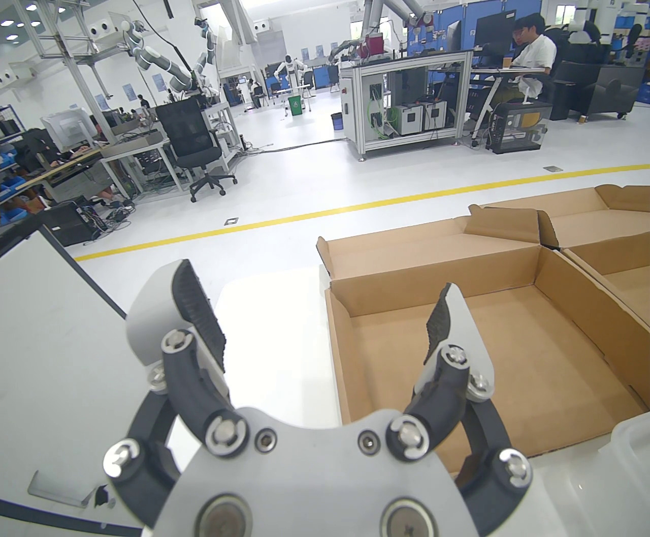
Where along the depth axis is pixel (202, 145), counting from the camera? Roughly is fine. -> 2.8m
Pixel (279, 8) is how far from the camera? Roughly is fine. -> 4.7m
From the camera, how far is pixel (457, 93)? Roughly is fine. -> 2.7m
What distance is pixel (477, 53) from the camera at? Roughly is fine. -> 2.5m
